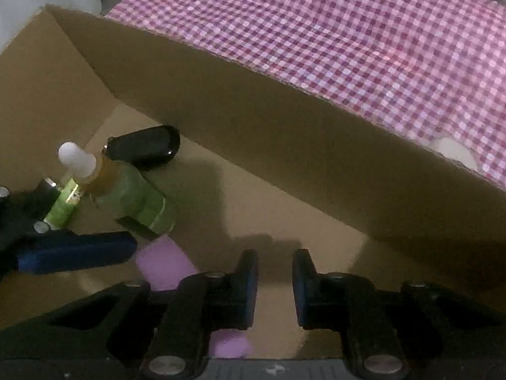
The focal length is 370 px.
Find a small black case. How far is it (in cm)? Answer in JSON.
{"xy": [144, 146], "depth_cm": 23.8}
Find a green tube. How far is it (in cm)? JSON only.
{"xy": [64, 204], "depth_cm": 23.2}
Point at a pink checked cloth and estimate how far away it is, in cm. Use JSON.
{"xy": [377, 29], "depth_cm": 25.6}
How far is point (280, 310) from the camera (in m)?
0.194
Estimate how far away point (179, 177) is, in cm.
23.9
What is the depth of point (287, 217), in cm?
21.5
